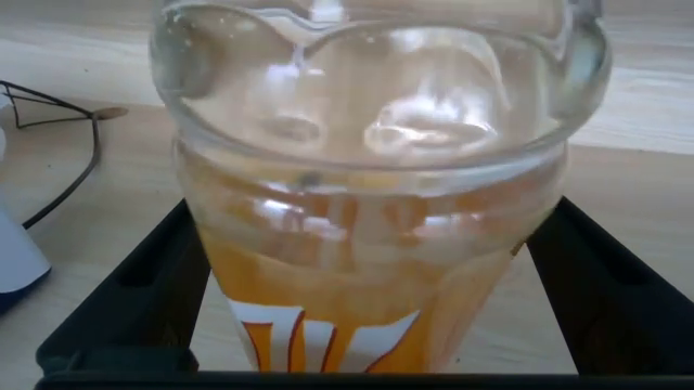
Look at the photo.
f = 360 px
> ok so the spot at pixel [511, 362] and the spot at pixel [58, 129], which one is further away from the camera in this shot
The spot at pixel [58, 129]
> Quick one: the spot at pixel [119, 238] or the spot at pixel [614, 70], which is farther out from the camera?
The spot at pixel [614, 70]
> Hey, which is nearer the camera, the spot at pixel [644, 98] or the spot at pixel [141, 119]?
The spot at pixel [644, 98]
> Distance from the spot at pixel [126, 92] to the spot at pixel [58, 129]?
~104 millimeters
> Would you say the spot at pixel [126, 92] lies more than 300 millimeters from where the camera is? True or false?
True
